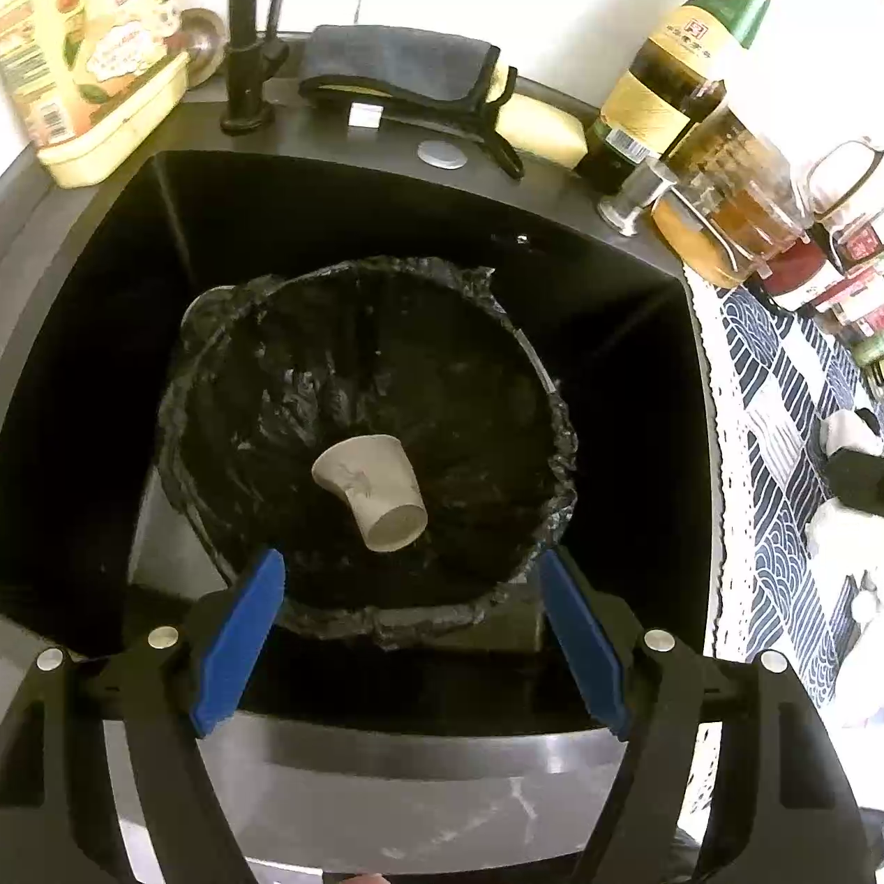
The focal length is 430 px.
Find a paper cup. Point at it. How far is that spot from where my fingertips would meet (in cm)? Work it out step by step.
Where the fingertips would meet: pixel (414, 556), depth ≈ 13.1 cm
Paper cup: pixel (370, 490), depth ≈ 31.4 cm
Forward = object depth - fingertip depth = 31.4 - 13.1 = 18.3 cm
Right of the fingertips ≈ -3.2 cm
Down from the fingertips ≈ -0.1 cm
Total distance = sqrt(forward^2 + right^2 + down^2) = sqrt(18.3^2 + (-3.2)^2 + (-0.1)^2) = 18.6 cm
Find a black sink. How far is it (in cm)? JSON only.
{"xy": [63, 367], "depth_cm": 18.9}
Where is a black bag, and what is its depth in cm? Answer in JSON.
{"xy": [245, 367], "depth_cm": 28.4}
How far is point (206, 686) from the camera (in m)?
0.063
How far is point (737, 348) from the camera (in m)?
0.265
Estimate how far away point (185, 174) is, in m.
0.231
